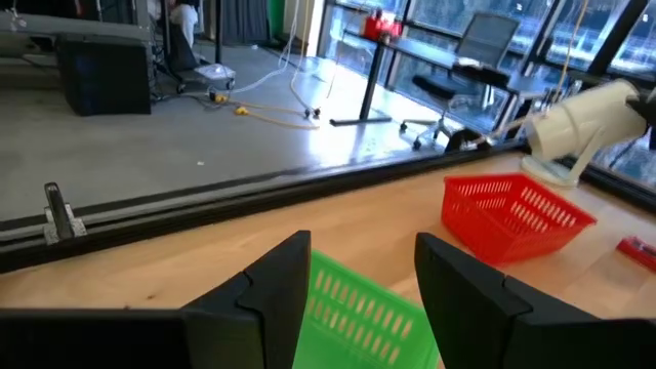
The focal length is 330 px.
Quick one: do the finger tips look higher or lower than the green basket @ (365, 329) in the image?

Higher

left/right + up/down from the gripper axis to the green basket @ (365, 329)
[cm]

right: 1.4 and down: 12.4

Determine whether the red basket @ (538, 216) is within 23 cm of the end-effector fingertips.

No

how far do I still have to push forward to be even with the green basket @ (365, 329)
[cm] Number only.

9.5

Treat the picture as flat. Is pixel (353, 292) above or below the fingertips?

Below

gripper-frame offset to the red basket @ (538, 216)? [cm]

right: 26.6, down: 13.1 and forward: 30.5

